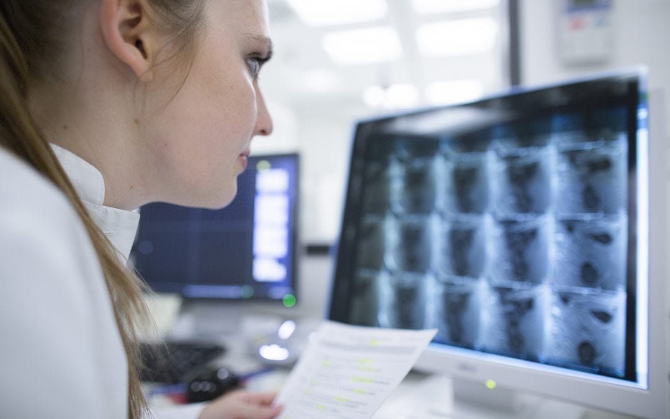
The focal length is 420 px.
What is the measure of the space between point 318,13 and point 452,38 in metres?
1.34

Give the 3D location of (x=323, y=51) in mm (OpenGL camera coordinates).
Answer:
(-120, 1649, -4355)

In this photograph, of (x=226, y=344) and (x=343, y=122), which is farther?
(x=343, y=122)

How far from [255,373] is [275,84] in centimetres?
502

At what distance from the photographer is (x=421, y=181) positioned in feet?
2.47

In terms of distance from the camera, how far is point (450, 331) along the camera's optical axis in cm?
66

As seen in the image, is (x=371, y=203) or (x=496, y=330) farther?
(x=371, y=203)

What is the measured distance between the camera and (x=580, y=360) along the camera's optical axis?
0.54 metres

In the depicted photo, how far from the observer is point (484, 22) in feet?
11.6

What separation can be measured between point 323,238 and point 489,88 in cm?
405

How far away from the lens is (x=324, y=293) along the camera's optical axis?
142 centimetres

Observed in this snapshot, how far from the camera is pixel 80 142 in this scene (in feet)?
1.53

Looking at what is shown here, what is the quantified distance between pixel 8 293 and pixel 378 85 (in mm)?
1393

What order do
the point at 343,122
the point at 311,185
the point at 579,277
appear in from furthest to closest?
the point at 343,122, the point at 311,185, the point at 579,277

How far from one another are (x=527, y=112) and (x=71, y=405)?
0.64m

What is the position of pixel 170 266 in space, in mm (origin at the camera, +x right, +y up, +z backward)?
(-493, -171, -1245)

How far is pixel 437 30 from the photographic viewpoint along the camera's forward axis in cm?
374

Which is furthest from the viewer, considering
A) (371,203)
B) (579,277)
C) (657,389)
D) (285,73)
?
(285,73)

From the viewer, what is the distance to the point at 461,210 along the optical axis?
0.70m

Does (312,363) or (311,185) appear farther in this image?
(311,185)

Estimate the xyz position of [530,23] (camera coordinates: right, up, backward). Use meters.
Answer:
(0.50, 0.48, -1.07)

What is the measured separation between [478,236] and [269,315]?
2.95ft

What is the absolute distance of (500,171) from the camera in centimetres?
66
